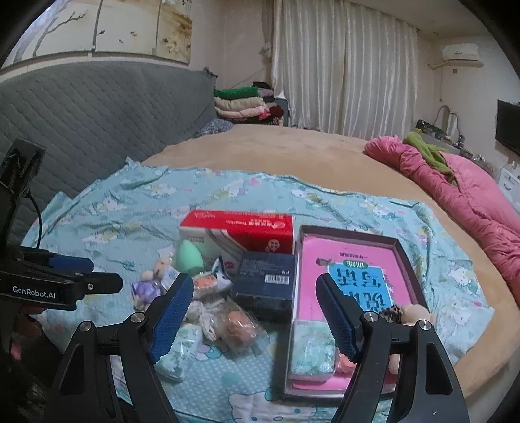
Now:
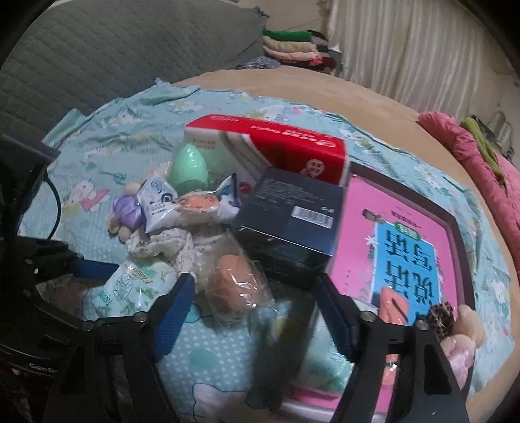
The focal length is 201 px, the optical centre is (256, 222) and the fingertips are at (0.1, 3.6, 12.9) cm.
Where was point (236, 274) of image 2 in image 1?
[241, 321]
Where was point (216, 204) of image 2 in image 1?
[215, 280]
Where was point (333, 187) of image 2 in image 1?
[287, 256]
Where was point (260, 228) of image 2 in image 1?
[248, 292]
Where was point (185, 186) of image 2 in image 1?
[190, 271]
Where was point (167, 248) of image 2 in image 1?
[193, 314]
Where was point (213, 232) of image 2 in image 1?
[214, 298]
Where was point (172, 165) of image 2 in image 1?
[177, 257]
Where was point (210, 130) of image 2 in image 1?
[198, 228]
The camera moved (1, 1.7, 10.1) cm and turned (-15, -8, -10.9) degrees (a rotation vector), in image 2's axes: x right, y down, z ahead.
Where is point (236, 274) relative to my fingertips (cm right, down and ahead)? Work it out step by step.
In image 1: (241, 321)
Lens distortion: too large to triangulate
Depth ~ 12.9 cm
Right of the camera = (x - centre x) * depth / focal length = (236 - 256) * 12.9 / 201 = -1.3 cm
Down from the camera = (y - centre y) * depth / focal length = (274 - 222) * 12.9 / 201 = 3.3 cm
Offset = (right, down, depth) - fingertips = (-1.3, 3.3, 12.9) - (0.1, 3.6, 12.9) = (-1.4, -0.3, 0.0) cm
Is that point where the fingertips would close? yes
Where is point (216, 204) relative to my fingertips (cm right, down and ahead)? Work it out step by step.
In image 1: (215, 280)
Lens distortion: too large to triangulate
Depth ~ 17.3 cm
Right of the camera = (x - centre x) * depth / focal length = (216 - 256) * 17.3 / 201 = -3.4 cm
Down from the camera = (y - centre y) * depth / focal length = (204 - 222) * 17.3 / 201 = -1.5 cm
Offset = (right, down, depth) - fingertips = (-3.4, -1.5, 17.3) - (0.1, 3.6, 12.9) = (-3.5, -5.1, 4.4) cm
Is that point where the fingertips would close? no
